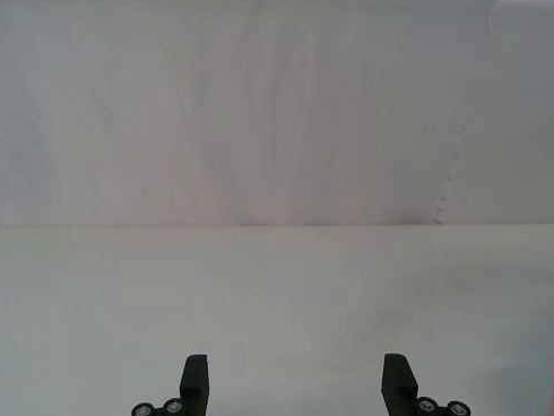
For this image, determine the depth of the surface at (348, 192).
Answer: 60.4 cm.
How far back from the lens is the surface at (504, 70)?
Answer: 55.0 cm.
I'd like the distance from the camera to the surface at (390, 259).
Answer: 54.0 cm.
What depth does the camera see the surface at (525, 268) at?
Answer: 53.5 cm.
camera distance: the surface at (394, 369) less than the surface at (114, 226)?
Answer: Yep.
